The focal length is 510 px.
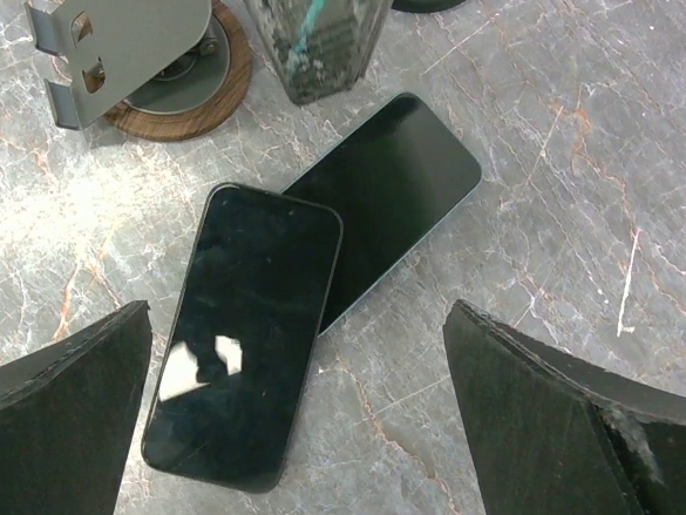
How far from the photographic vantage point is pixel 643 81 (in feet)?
1.125

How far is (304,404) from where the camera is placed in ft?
0.877

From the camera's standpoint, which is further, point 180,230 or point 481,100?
point 481,100

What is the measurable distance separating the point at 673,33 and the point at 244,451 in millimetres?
380

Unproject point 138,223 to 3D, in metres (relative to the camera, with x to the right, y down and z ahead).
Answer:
(-0.108, -0.018, 0.261)

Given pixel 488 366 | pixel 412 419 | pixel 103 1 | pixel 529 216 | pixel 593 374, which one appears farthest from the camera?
pixel 529 216

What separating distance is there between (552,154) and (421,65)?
98mm

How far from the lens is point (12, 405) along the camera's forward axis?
74 mm

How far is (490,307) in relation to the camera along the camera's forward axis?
0.298 meters

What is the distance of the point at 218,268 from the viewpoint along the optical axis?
25.1cm

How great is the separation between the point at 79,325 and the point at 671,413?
0.251 metres

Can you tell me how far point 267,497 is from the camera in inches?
10.11

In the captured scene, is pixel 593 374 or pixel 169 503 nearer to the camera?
pixel 593 374

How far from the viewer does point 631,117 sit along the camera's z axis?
337 mm

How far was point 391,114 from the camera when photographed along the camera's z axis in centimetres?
29.4

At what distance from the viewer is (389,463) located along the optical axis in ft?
0.895

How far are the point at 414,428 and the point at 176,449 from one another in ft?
0.410

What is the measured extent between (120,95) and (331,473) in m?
0.218

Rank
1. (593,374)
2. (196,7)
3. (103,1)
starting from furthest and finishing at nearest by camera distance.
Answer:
(103,1)
(196,7)
(593,374)

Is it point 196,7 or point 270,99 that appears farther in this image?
point 270,99

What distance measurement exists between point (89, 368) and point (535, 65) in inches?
12.57

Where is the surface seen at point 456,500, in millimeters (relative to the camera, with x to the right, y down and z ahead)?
(61, 131, 278)

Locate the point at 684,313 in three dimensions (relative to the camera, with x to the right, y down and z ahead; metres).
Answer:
(0.208, 0.034, 0.325)
